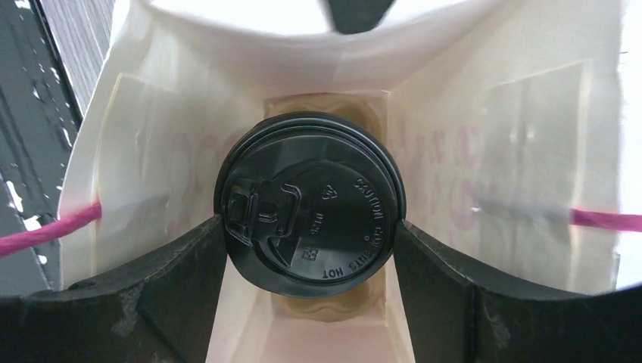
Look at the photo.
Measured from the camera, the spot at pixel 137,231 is 0.12 metres away.
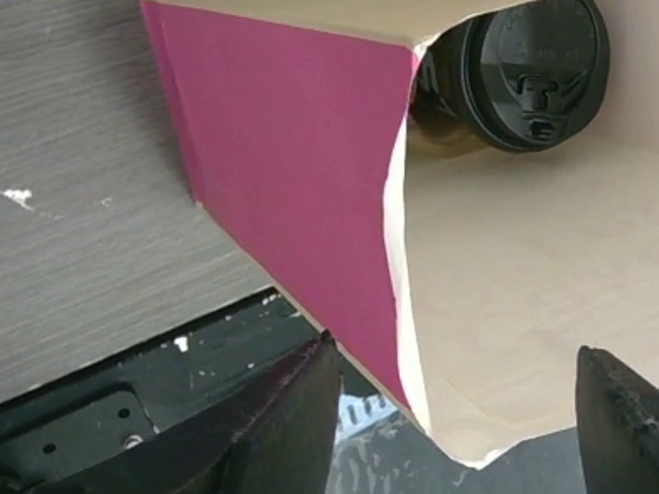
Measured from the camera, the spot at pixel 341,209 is 0.18 metres away.
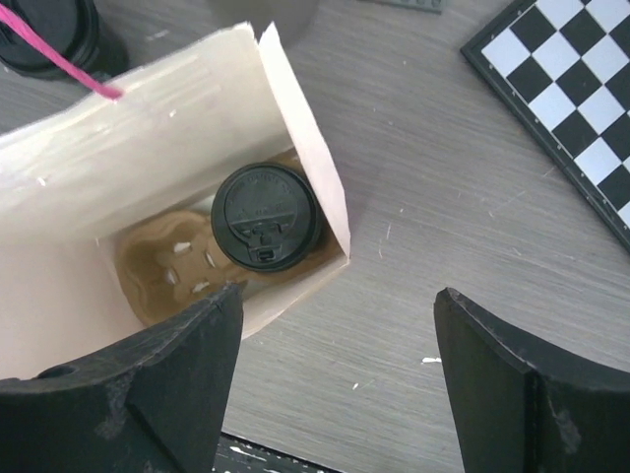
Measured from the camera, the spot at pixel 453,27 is 0.43 metres away.
